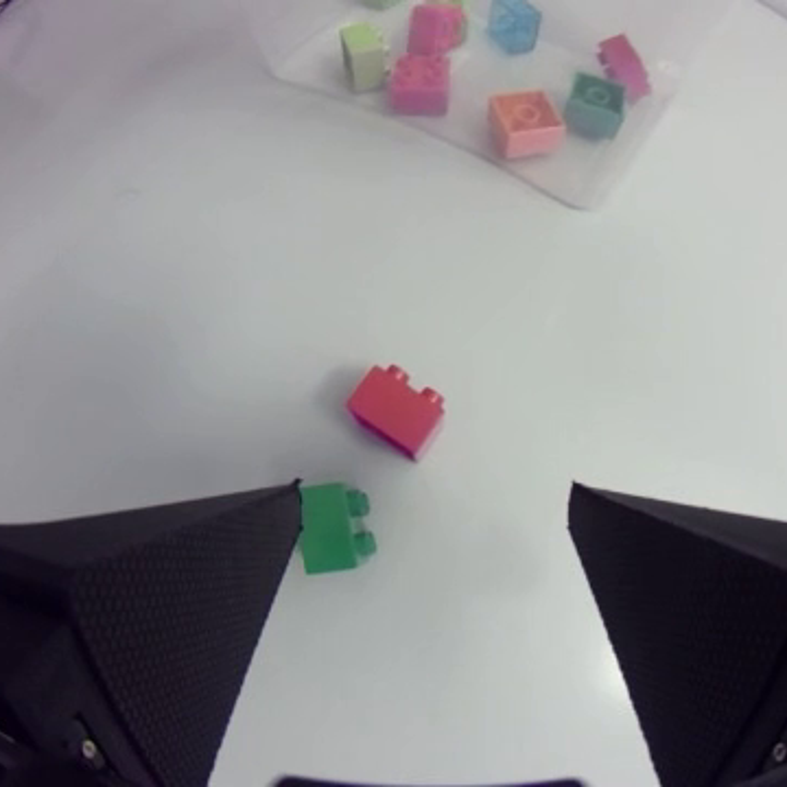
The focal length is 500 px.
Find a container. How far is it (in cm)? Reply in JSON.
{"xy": [567, 158], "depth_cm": 25.1}
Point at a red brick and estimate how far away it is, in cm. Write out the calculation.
Position in the image: (394, 407)
Endpoints: (360, 383), (434, 433)
Size in the image = √((434 - 360)² + (433 - 383)²) = 89 px
Actual size ≈ 3.3 cm
Depth = focal length × actual size / size in the image = 500 × 3.3 / 89 = 18.5 cm
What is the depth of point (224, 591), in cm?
7.1
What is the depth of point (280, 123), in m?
0.260
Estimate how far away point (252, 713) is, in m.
0.167
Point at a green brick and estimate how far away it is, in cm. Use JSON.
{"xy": [337, 530], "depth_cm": 16.5}
